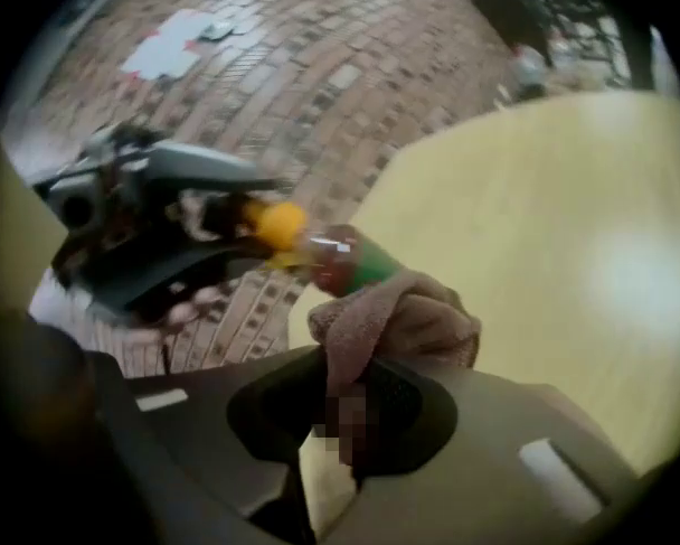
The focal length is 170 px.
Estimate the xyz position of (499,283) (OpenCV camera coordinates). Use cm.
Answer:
(13.0, 1.1, 10.7)

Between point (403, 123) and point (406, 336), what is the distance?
61.6cm

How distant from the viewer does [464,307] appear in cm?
12.6

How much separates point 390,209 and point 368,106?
0.362 meters

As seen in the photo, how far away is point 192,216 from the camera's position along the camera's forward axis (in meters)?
0.343

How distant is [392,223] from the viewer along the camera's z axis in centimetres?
28.5

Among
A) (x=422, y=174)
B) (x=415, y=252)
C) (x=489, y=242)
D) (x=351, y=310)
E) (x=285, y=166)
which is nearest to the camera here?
(x=351, y=310)

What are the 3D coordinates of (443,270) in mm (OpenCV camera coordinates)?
(108, -1, 160)

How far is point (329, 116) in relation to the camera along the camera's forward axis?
1.145 ft

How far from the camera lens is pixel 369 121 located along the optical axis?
37.9cm

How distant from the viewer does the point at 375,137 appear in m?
0.401

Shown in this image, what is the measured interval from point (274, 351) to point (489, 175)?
27.48 inches

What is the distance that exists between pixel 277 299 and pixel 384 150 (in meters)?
0.546

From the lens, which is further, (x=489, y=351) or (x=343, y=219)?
(x=343, y=219)

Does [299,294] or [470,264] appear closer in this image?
[470,264]

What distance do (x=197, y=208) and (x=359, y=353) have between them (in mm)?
494

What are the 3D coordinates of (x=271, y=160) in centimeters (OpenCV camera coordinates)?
(-17.3, -27.5, 35.5)

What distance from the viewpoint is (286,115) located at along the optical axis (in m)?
0.320

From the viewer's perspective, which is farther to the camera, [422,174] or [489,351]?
[422,174]

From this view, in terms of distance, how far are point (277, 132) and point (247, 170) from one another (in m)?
0.403

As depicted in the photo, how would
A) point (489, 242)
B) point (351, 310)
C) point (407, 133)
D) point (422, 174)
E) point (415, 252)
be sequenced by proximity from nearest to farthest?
point (351, 310) < point (489, 242) < point (415, 252) < point (422, 174) < point (407, 133)

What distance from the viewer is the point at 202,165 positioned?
0.214ft

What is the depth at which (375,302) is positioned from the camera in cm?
8.7
